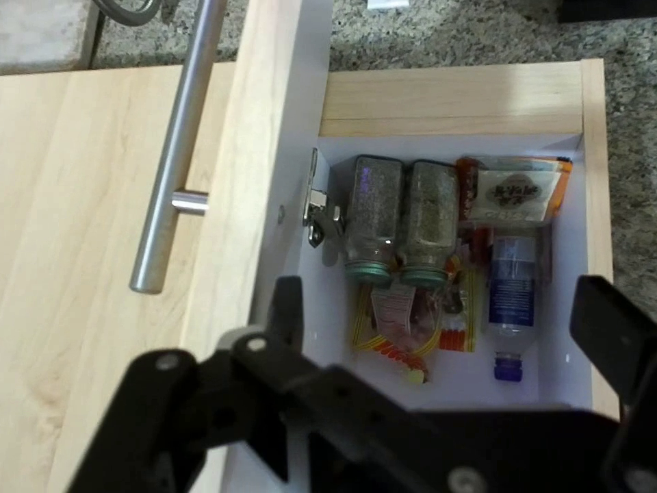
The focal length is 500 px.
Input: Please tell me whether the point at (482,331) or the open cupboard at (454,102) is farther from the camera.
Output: point at (482,331)
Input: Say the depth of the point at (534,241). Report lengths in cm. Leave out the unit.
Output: 56.5
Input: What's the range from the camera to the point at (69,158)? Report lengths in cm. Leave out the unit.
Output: 48.9
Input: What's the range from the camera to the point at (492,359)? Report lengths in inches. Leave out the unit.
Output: 24.0
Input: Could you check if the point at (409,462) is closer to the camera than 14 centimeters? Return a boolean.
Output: true
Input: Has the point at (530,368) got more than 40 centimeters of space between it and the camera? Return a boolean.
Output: true
